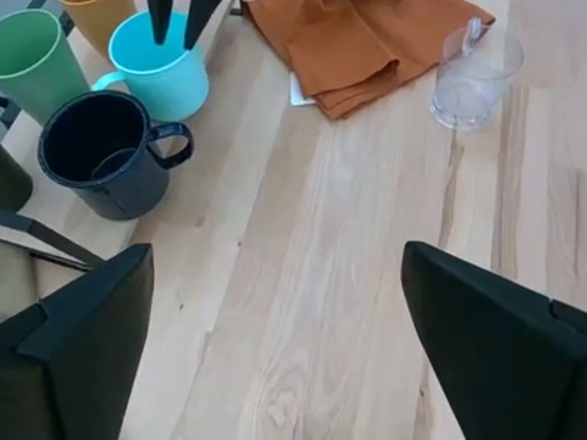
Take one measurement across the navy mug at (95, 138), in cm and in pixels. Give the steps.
Physical size ≈ 12.3 cm
Endpoints: (56, 112), (167, 187)
Apparent size = √((167 − 56)² + (187 − 112)²) = 134 px
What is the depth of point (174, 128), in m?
0.427
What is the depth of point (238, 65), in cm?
59.9
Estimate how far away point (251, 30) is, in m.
0.627
